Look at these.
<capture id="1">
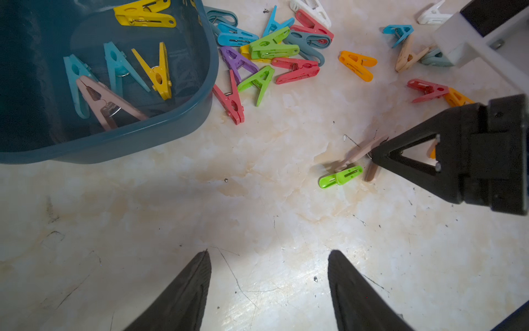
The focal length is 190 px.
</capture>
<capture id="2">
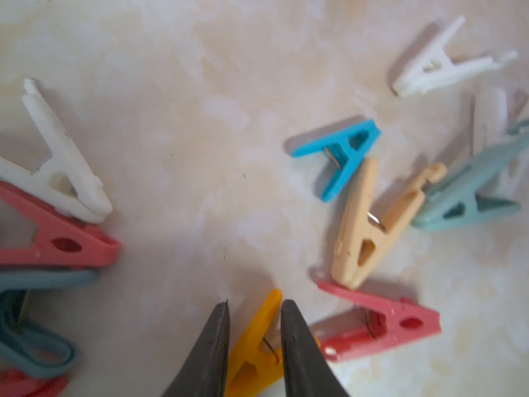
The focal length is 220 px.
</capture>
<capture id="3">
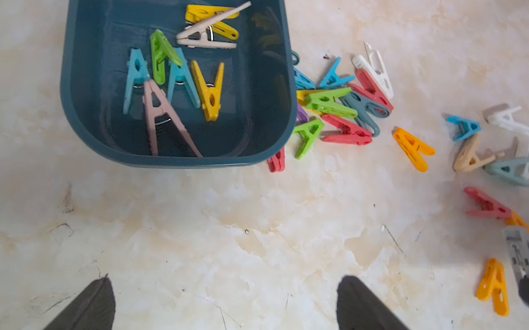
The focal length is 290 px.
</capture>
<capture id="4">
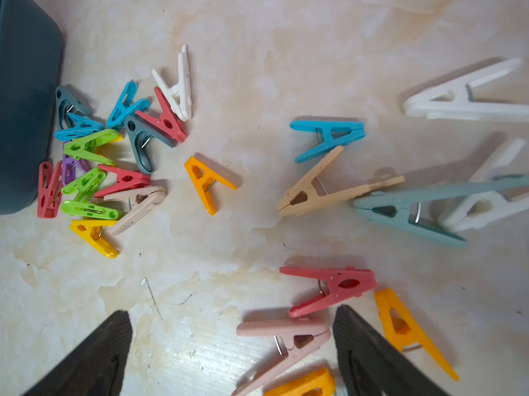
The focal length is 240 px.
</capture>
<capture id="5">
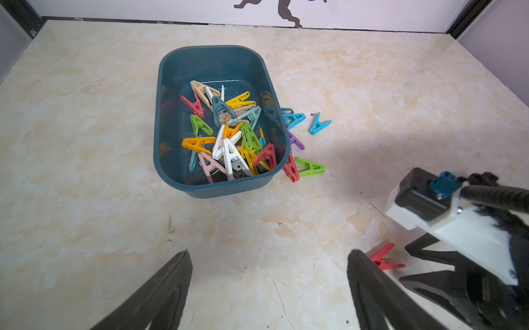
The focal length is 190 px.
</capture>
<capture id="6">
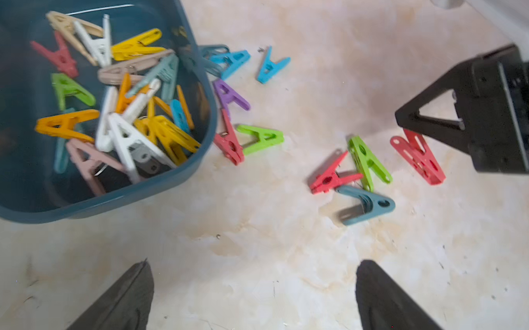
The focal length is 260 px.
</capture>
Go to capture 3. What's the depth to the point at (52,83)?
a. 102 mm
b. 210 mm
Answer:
b.
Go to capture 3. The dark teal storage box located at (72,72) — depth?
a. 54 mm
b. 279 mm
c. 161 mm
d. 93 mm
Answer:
c.
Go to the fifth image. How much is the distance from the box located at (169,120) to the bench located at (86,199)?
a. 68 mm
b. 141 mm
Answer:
b.
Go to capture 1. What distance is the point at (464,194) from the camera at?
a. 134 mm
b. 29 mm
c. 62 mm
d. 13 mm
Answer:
a.
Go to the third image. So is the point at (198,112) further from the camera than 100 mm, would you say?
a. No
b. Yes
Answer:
b.
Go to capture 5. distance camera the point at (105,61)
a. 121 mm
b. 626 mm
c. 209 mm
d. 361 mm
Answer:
d.
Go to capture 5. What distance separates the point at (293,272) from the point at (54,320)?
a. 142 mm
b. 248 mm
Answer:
b.
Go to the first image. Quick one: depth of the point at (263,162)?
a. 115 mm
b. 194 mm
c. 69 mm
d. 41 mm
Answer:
b.
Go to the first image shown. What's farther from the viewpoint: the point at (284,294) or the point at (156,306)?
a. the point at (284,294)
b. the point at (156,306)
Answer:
a.
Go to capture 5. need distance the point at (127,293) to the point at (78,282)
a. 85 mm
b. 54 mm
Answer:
b.
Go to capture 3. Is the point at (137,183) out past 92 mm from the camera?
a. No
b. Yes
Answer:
b.
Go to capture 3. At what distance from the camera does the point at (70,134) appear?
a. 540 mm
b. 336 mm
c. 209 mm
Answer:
c.
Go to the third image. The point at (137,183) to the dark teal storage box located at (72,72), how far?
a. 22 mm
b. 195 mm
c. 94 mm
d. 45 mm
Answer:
c.
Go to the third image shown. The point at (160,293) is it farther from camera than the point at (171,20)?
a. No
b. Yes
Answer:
a.
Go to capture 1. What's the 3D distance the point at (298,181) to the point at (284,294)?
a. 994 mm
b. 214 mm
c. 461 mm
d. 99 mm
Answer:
d.
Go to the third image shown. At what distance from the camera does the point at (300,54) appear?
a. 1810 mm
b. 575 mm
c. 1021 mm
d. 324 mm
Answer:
d.
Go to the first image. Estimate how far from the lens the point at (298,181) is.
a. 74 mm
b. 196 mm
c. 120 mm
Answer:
b.
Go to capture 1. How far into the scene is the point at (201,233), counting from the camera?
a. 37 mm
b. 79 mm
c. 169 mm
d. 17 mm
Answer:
c.
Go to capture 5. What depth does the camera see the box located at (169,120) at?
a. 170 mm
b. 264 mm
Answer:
b.
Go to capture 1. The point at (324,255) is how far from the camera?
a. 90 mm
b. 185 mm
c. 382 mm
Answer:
b.
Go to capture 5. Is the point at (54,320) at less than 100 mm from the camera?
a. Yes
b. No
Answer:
b.
